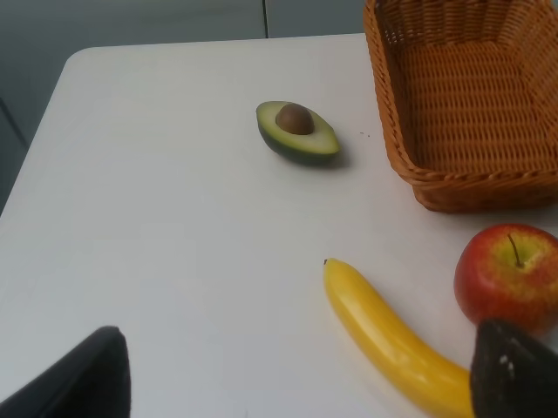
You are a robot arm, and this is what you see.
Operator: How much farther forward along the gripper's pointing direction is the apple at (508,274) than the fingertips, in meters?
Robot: Approximately 0.210 meters
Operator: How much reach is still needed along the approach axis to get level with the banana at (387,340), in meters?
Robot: Approximately 0.197 meters
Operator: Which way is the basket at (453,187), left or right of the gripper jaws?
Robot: Right
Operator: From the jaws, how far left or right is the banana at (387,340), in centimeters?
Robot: 6.8 centimeters right
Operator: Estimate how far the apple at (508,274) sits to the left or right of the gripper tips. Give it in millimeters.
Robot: 148 millimeters right
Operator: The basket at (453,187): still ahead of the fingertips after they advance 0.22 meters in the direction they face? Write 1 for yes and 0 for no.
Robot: 1
